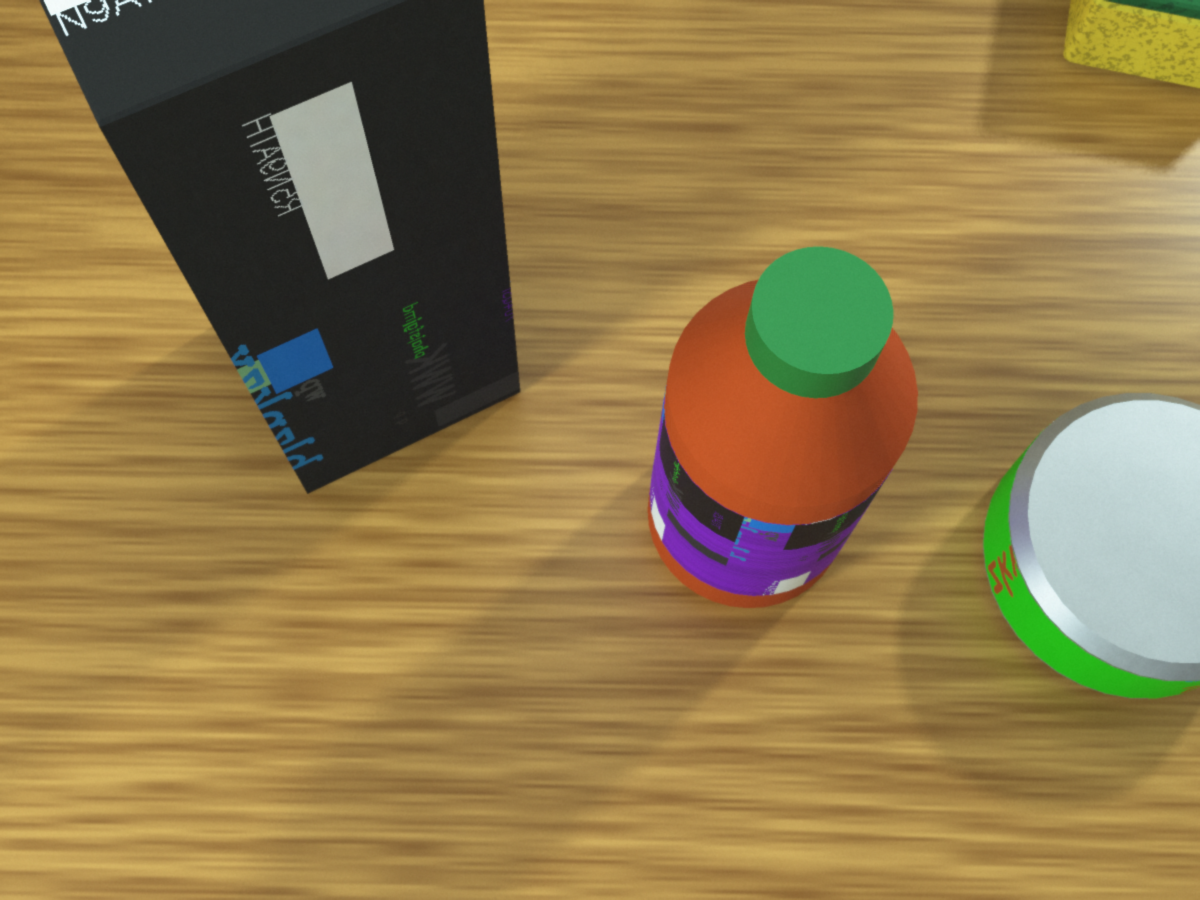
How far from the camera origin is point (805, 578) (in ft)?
1.28

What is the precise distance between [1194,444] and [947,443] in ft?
0.23

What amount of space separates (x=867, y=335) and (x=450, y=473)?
6.77 inches

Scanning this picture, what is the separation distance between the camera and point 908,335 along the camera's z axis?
1.448 ft

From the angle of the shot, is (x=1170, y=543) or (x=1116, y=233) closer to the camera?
(x=1170, y=543)

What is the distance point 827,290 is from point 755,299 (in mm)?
16

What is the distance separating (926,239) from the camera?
0.45m

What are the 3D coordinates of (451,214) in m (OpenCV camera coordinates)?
(-0.034, -0.055, 0.317)

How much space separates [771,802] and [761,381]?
5.71 inches

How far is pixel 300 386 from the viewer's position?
35.4 centimetres

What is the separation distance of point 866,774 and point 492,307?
170mm

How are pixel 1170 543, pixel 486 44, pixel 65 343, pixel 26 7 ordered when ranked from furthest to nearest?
1. pixel 26 7
2. pixel 65 343
3. pixel 1170 543
4. pixel 486 44

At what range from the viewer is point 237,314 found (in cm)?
30.9

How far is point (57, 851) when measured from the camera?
381 millimetres

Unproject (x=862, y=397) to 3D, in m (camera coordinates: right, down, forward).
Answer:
(0.058, -0.012, 0.305)

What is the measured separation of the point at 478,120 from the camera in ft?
0.95

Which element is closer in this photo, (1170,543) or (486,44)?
(486,44)

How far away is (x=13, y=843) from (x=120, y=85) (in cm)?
23.9

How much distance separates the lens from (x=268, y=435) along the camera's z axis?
0.43 metres

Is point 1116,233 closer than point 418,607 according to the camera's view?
No

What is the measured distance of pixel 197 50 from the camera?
240 millimetres

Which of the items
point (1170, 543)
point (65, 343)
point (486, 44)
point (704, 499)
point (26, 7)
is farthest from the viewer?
point (26, 7)

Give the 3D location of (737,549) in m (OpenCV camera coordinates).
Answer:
(0.036, 0.026, 0.357)
